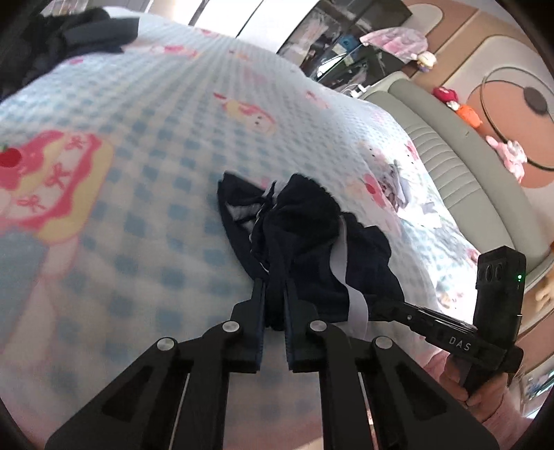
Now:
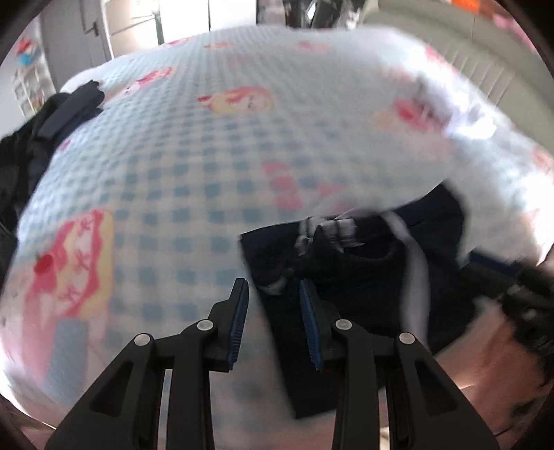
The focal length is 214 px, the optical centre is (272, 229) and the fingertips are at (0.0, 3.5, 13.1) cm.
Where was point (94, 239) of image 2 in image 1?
[83, 161]
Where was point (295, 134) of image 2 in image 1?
[289, 165]
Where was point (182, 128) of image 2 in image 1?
[197, 110]
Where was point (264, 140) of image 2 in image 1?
[264, 158]
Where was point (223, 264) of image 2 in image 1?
[211, 246]
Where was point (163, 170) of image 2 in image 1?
[174, 136]
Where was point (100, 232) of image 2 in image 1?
[93, 157]
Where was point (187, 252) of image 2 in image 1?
[179, 220]
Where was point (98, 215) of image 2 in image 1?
[96, 141]
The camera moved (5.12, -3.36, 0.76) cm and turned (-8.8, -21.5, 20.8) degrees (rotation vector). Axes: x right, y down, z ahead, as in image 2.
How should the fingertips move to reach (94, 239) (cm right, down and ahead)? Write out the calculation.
In image 1: (83, 161)
Lens distortion: large, but it has little effect on this depth
Without the rotation = (83, 161) rotated by (8.8, 21.5, -20.8) degrees = (176, 190)
Shift in x = 176 - 94 = 82 px
Pixels from centre = 176 - 272 = -96 px
Depth = (focal length * move right - pixels from centre * move ahead) / shift = (214 * 5.12 - (-96) * 0.76) / 82 = (1095.68 - (-72.96)) / 82 = 1168.64 / 82 = 14.3 cm
Right of the camera ~ -16.0 cm
Down from the camera ~ 0.9 cm
From the fingertips = (right, down, depth) - fingertips = (-16.0, 0.9, 14.3) - (0.0, 3.5, 13.1) = (-16.0, -2.6, 1.2) cm
If I closed now, would that point be between the fingertips? no
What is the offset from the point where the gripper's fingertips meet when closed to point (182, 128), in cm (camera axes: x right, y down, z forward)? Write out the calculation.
In image 1: (197, 110)
Lens distortion: too large to triangulate
Depth by eye ~ 24.1 cm
Right of the camera ~ -11.7 cm
Down from the camera ~ -13.3 cm
From the fingertips = (right, down, depth) - fingertips = (-11.7, -13.3, 24.1) - (0.0, 3.5, 13.1) = (-11.7, -16.8, 11.0) cm
If I closed now, would that point be between the fingertips? no
